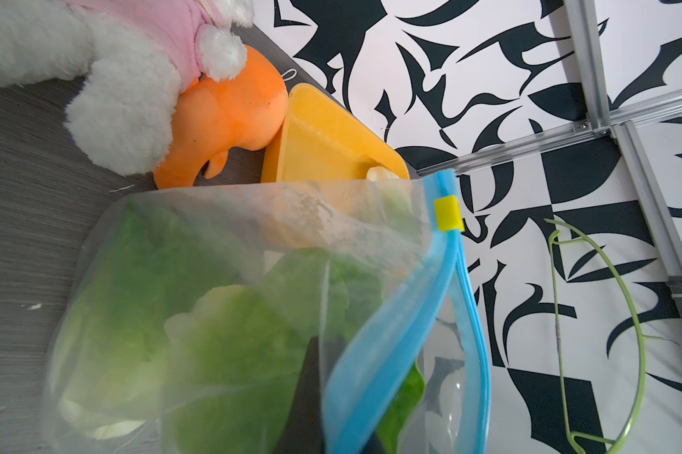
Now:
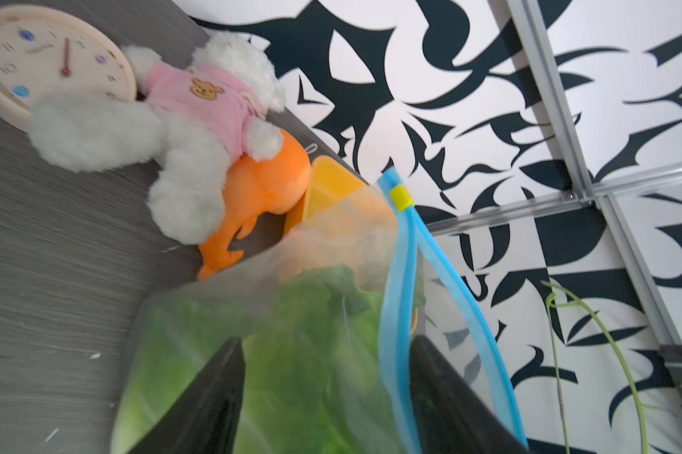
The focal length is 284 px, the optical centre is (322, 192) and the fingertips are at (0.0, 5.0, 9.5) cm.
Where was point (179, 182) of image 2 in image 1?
[103, 95]
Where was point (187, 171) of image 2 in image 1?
[114, 83]
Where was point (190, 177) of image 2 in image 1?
[118, 90]
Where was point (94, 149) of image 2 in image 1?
out of view
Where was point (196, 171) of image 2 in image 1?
[126, 83]
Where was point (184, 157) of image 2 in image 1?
[112, 67]
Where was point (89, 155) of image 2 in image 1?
out of view
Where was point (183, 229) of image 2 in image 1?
[114, 153]
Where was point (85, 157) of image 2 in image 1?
out of view
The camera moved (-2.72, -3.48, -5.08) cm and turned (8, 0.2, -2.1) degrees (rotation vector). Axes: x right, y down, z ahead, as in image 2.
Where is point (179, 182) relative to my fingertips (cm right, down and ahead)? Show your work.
In image 1: (103, 95)
Lens distortion: small
Without the rotation = (103, 95) rotated by (-8, -0.2, 2.1) degrees = (113, 130)
Disparity in x = 113 − 179 = -66 px
Pixels from centre = 113 − 322 = -209 px
Depth = (focal length × move right − pixels from centre × move ahead) ÷ disparity = (284 × (-2.72) − (-209) × (-5.08)) ÷ (-66) = (-772.48 − 1061.72) ÷ (-66) = -1834.2 ÷ (-66) = 27.8 cm
Right of the camera = (x − centre x) × depth ÷ focal length = (179 − 322) × 27.8 ÷ 284 = -14.0 cm
Down from the camera = (y − centre y) × depth ÷ focal length = (182 − 192) × 27.8 ÷ 284 = -1.0 cm
Offset = (right, down, depth) − fingertips = (-14.0, -1.0, 27.8) − (0.0, 5.0, 9.5) = (-14.0, -6.0, 18.3) cm
Between the fingers? no
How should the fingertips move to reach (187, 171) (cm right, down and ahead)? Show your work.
In image 1: (114, 83)
Lens distortion: small
Without the rotation = (114, 83) rotated by (-8, -0.2, 2.1) degrees = (125, 119)
Disparity in x = 125 − 187 = -62 px
Pixels from centre = 125 − 322 = -197 px
Depth = (focal length × move right − pixels from centre × move ahead) ÷ disparity = (284 × (-2.72) − (-197) × (-5.08)) ÷ (-62) = (-772.48 − 1000.76) ÷ (-62) = -1773.24 ÷ (-62) = 28.6 cm
Right of the camera = (x − centre x) × depth ÷ focal length = (187 − 322) × 28.6 ÷ 284 = -13.6 cm
Down from the camera = (y − centre y) × depth ÷ focal length = (171 − 192) × 28.6 ÷ 284 = -2.1 cm
Offset = (right, down, depth) − fingertips = (-13.6, -2.1, 28.6) − (0.0, 5.0, 9.5) = (-13.6, -7.1, 19.1) cm
Between the fingers? no
